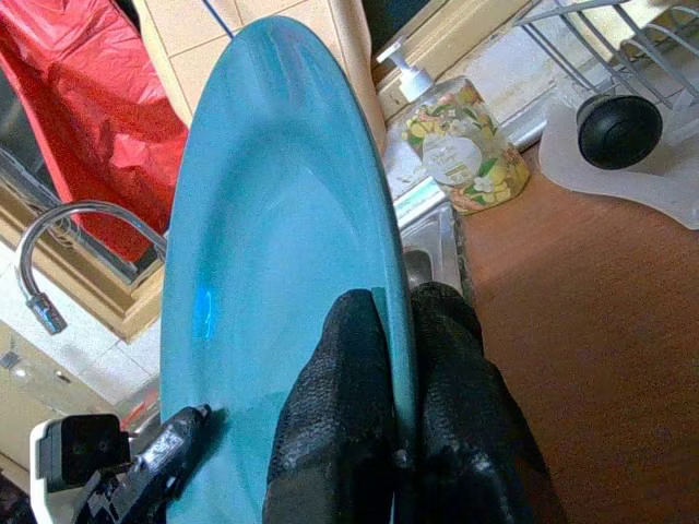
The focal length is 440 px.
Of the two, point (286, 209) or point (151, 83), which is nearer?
point (286, 209)

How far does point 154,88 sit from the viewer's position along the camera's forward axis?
2.125ft

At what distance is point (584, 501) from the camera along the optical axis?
18.1cm

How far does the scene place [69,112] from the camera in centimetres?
68.1

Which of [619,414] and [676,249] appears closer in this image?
[619,414]

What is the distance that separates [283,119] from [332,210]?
38 mm

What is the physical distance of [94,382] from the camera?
94.5 centimetres

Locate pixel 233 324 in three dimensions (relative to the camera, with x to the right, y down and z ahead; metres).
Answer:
(-0.059, 0.034, 0.226)

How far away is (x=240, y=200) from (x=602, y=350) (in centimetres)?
19.7

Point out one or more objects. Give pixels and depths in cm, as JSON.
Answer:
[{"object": "soap dispenser", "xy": [459, 147], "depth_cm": 42.2}, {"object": "curved steel tap", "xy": [27, 258], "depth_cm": 59.6}]

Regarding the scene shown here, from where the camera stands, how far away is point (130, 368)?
2.954 feet

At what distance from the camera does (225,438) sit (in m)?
0.23

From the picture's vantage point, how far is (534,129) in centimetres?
47.8

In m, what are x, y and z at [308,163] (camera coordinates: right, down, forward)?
(-0.013, -0.032, 0.150)

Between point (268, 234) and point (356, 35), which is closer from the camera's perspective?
point (268, 234)

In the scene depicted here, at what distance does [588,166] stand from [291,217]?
26.8 centimetres

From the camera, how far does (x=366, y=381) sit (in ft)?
0.21

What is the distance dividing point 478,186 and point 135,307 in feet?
2.25
